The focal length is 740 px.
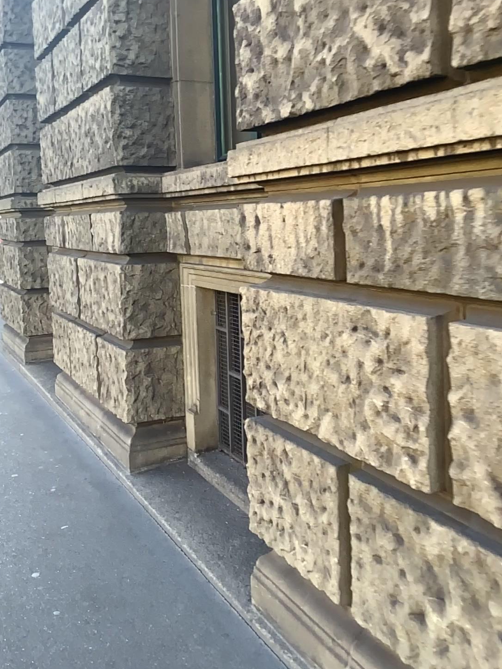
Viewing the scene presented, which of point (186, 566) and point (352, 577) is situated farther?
point (186, 566)

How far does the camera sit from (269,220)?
99.2 inches

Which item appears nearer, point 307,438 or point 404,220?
point 404,220

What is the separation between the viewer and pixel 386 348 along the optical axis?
6.40ft

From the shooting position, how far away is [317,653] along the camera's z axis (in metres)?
2.48

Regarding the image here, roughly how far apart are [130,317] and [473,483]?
3.01 metres

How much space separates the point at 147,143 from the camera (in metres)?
4.22

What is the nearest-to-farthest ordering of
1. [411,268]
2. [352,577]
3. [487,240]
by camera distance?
[487,240] < [411,268] < [352,577]

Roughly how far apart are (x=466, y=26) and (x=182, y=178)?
2.60m

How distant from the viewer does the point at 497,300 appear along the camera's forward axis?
1.61 metres

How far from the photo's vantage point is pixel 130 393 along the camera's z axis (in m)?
4.52

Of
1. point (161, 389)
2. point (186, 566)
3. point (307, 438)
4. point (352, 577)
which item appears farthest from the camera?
point (161, 389)

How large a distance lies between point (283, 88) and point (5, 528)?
2.67 meters

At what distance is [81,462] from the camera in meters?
4.73

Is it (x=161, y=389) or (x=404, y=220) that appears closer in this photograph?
(x=404, y=220)

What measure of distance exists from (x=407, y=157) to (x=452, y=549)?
37.8 inches

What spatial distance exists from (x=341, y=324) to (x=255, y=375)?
0.62 metres

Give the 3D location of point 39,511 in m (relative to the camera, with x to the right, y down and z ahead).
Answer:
(-1.13, 0.94, 4.00)

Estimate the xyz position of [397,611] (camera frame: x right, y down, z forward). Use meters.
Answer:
(0.40, 0.76, 2.07)

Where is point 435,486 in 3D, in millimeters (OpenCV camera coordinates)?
(457, 377, 1854)

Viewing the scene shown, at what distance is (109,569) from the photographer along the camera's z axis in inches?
131

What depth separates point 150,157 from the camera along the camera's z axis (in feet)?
13.9

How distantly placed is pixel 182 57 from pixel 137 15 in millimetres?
343
